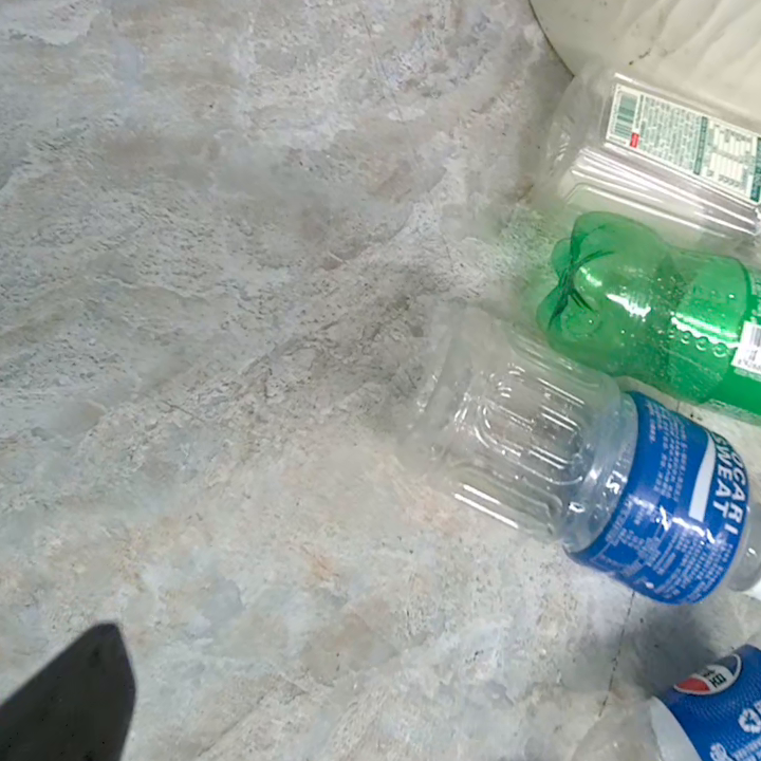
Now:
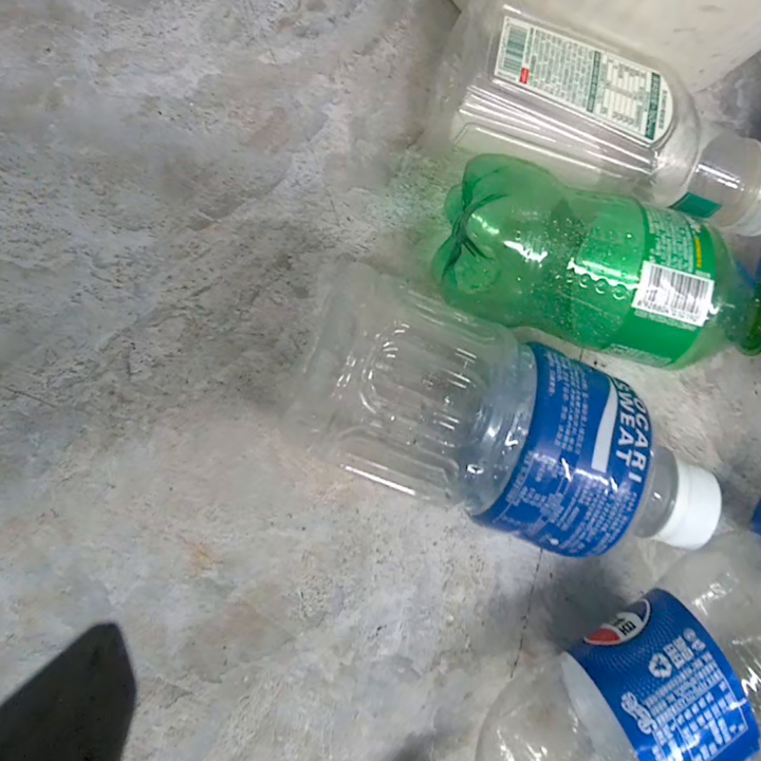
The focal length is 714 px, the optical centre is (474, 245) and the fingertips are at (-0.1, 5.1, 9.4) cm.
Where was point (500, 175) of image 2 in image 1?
[606, 232]
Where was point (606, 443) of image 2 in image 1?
[703, 494]
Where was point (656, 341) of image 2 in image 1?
[755, 400]
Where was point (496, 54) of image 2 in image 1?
[607, 119]
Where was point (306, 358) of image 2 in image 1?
[421, 392]
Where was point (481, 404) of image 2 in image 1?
[583, 446]
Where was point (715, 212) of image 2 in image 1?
out of view
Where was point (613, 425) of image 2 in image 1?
[711, 477]
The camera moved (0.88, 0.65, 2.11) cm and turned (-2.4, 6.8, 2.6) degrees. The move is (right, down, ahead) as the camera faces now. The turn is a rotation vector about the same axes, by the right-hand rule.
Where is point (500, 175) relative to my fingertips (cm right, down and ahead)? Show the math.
In image 1: (606, 232)
Lens distortion: small, but non-square pixels can throw off triangulation
Estimated depth ≈ 26.8 cm
Right of the camera ≈ 1.0 cm
Down from the camera ≈ -2.4 cm
Offset = (right, down, depth) - fingertips = (1.0, -2.4, 26.8) - (-0.1, 5.1, 9.4) = (1.1, -7.5, 17.4) cm
Is that point where the fingertips would close? no
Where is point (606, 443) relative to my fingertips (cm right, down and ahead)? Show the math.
In image 1: (703, 494)
Lens distortion: small
Without the rotation = (703, 494) rotated by (2.4, -6.8, -2.6) degrees = (620, 446)
Shift in x = 620 - 606 = 14 px
Pixels from centre = 620 - 474 = 146 px
Depth = (focal length · move right - pixels from centre · move ahead) / shift = (714 · 0.88 - 146 · 2.11) / 14 = (628.32 - 308.06) / 14 = 320.26 / 14 = 22.9 cm
Right of the camera ≈ 4.2 cm
Down from the camera ≈ 5.9 cm
Offset = (right, down, depth) - fingertips = (4.2, 5.9, 22.9) - (-0.1, 5.1, 9.4) = (4.3, 0.8, 13.5) cm
Is that point where the fingertips would close? no
